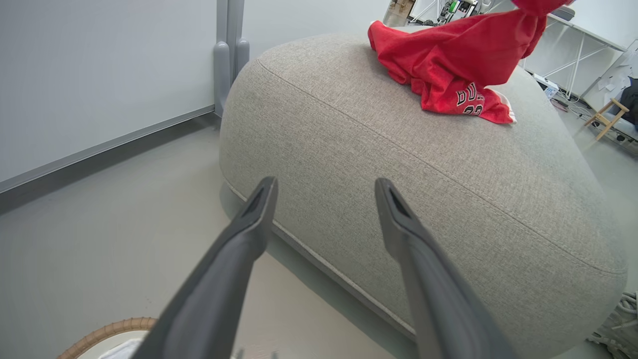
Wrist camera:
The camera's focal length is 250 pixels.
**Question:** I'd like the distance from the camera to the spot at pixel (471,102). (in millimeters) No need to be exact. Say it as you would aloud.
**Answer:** two hundred eighty-seven millimetres

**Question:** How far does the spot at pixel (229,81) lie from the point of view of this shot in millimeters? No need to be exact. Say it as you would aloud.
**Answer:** six hundred twenty-two millimetres

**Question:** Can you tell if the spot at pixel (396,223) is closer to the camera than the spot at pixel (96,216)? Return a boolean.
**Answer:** true

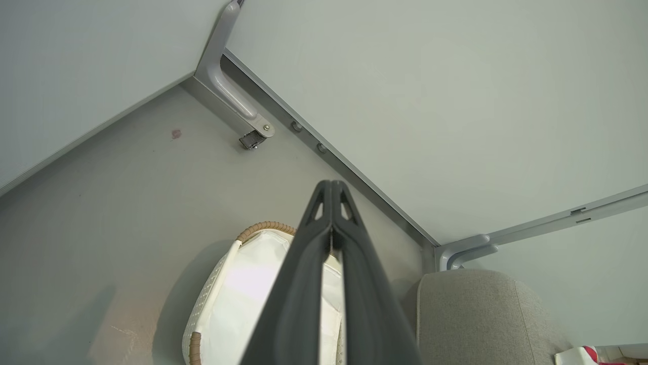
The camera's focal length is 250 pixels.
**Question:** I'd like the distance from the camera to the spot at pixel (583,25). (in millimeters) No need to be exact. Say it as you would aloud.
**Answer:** three hundred ninety-nine millimetres

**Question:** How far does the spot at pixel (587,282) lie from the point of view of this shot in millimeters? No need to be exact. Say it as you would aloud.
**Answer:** eight hundred seven millimetres

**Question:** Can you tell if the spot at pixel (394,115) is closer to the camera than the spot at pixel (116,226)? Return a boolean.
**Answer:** false

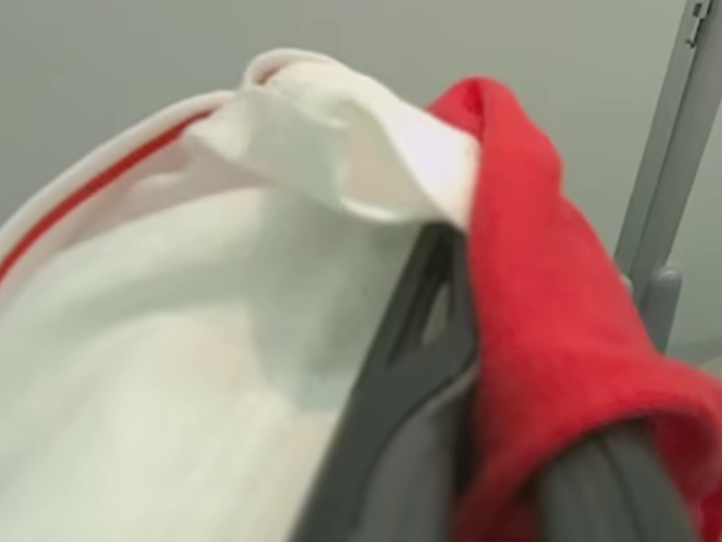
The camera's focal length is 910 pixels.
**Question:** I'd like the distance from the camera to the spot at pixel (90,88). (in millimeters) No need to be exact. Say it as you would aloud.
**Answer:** five hundred forty-six millimetres

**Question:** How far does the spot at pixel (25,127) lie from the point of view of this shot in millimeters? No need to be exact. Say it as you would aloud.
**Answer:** five hundred forty-three millimetres

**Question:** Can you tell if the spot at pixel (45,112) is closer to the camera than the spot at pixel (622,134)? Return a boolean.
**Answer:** true

